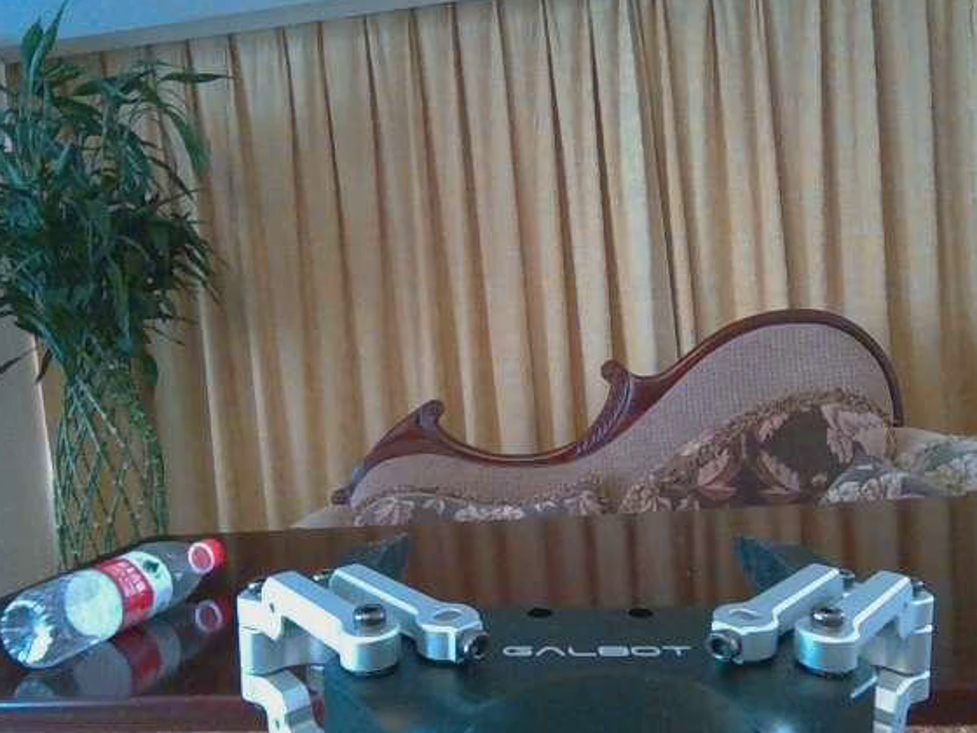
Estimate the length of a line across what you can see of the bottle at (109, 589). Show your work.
Physical size ≈ 6.0 cm
Opposite edges: (97, 564), (128, 627)
Size in the image = √((128 − 97)² + (627 − 564)²) = 70 px
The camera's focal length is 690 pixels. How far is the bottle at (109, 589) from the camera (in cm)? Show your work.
Depth = focal length × physical size ÷ size in the image = 690 × 6.0 ÷ 70 = 59.1 cm
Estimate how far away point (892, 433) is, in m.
1.702
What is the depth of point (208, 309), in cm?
272.4
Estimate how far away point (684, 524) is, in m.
0.818
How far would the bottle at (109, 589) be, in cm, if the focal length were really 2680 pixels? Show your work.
Depth = focal length × physical size ÷ size in the image = 2680 × 6.0 ÷ 70 = 229.7 cm
